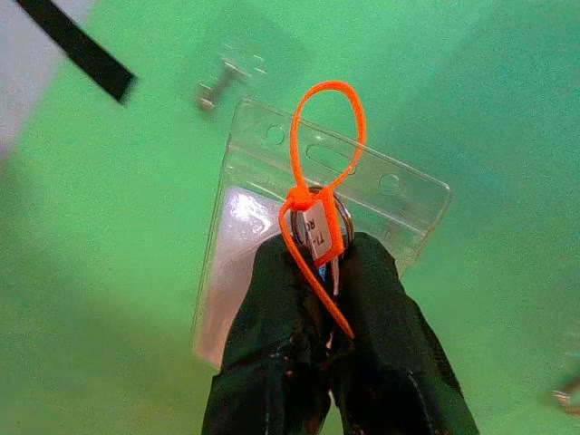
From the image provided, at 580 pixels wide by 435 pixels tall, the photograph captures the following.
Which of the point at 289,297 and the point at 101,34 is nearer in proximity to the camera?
the point at 289,297

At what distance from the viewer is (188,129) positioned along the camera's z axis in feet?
0.513

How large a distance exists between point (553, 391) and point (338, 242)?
0.339 ft

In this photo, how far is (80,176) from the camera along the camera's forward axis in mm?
177

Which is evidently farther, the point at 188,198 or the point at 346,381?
the point at 188,198

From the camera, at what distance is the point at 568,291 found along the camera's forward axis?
4.70 inches

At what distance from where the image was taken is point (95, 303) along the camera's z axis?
0.576 ft

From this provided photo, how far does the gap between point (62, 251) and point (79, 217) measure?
0.79 inches

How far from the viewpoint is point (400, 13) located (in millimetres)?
131

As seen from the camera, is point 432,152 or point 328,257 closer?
point 328,257

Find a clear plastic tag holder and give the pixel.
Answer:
(230, 277)

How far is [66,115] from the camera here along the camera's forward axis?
0.179 metres

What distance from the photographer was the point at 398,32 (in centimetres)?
13.1

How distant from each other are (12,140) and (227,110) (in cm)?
12.7

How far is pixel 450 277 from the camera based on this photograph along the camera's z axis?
127mm

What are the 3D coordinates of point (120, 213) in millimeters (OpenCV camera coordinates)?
(-79, 0, 170)

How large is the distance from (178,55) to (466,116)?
11.9 cm

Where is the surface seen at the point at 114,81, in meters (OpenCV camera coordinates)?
(-0.082, -0.062, 0.170)
